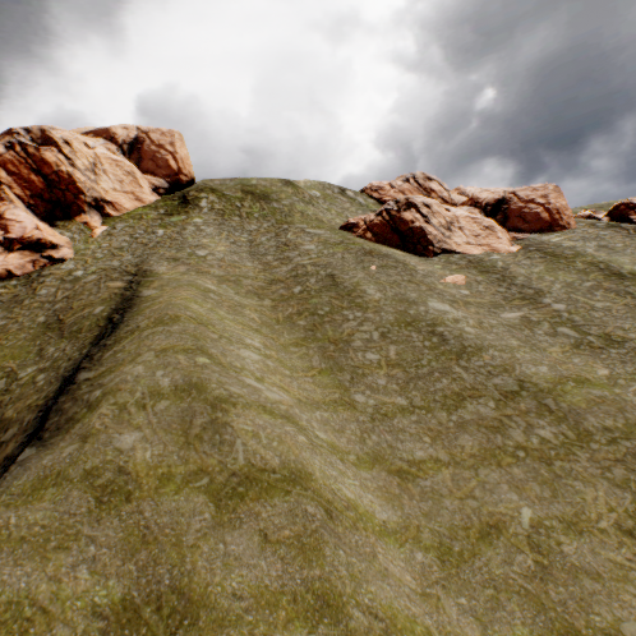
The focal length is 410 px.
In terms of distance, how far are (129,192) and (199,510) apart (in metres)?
45.8

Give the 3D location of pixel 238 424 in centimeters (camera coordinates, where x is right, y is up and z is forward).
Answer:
(-276, -367, 1487)

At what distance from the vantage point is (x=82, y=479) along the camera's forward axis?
1254 cm

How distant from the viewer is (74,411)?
52.6 feet

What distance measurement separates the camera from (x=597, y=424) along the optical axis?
59.7ft

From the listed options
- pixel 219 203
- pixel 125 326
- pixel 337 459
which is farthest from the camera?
pixel 219 203

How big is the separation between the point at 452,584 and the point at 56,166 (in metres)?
49.7

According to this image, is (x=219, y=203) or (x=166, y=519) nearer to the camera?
(x=166, y=519)

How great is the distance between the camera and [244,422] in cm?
1501

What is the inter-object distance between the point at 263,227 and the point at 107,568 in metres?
38.4

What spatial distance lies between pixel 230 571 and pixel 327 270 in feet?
84.6

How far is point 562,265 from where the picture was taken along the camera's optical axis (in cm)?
3366

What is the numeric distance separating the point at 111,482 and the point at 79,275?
28.0 metres

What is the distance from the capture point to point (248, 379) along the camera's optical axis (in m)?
18.2

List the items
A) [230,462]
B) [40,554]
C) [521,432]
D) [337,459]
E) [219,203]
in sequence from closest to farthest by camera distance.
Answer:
[40,554] → [230,462] → [337,459] → [521,432] → [219,203]

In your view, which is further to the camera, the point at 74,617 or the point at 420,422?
the point at 420,422

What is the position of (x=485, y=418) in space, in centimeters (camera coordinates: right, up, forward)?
(784, -458, 1909)

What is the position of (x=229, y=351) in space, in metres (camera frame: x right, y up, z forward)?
(-4.24, -1.54, 20.15)

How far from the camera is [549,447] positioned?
1748cm

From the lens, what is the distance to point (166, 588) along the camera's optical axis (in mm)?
10579

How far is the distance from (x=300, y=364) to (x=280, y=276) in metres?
13.3

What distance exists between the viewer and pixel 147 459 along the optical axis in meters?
13.4

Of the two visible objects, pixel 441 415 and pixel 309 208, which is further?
pixel 309 208
